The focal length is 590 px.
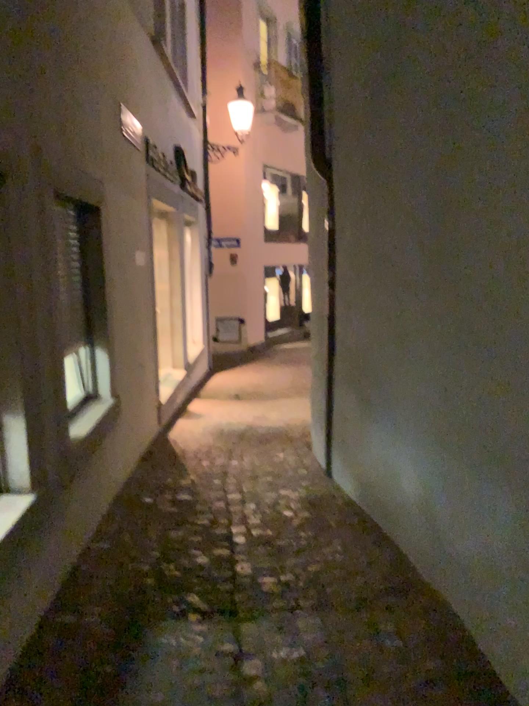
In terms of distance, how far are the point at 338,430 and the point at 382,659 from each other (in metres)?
1.99

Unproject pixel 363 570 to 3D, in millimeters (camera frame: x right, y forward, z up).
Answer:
(474, 2777, -1064)

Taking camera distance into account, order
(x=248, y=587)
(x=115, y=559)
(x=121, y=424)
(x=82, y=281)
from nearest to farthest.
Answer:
1. (x=248, y=587)
2. (x=115, y=559)
3. (x=82, y=281)
4. (x=121, y=424)

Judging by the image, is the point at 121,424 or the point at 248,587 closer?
the point at 248,587

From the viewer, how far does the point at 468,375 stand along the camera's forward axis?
2.16 meters

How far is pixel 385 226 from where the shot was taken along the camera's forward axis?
292cm

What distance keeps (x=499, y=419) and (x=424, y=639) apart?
2.98 feet

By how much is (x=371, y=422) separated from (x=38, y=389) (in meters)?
1.85

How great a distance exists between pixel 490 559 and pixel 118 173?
3065 millimetres

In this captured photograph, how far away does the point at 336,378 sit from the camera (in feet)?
13.1

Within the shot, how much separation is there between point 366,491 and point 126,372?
1707mm

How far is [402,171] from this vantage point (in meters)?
2.65

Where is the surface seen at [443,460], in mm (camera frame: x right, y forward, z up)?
(741, 2418, -474)

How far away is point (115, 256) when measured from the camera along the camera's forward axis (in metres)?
3.73

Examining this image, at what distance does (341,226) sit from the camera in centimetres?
359

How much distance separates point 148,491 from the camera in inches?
155

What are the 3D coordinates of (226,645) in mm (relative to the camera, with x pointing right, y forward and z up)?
(-141, 2221, -1132)

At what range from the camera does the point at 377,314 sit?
10.4 ft

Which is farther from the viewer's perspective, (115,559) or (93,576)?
(115,559)

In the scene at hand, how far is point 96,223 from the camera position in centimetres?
344

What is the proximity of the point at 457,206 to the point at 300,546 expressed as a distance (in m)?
1.90

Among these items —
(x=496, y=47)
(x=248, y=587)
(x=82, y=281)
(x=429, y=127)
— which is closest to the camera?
(x=496, y=47)

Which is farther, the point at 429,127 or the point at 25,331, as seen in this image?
the point at 429,127
